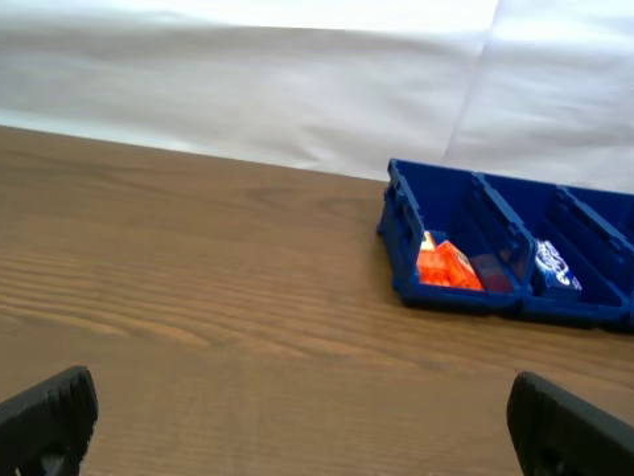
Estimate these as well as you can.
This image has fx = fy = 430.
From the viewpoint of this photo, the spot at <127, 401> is 26.3 centimeters away.
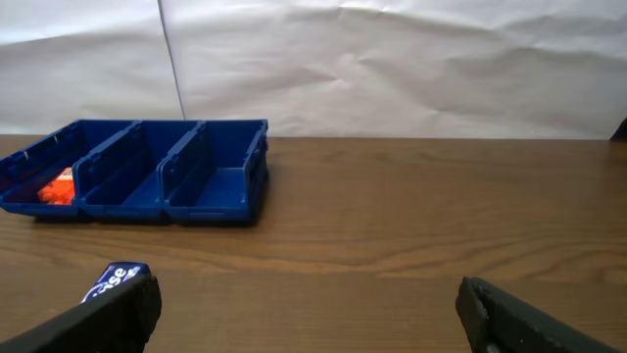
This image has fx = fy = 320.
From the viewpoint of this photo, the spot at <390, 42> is 51.2 centimeters away.
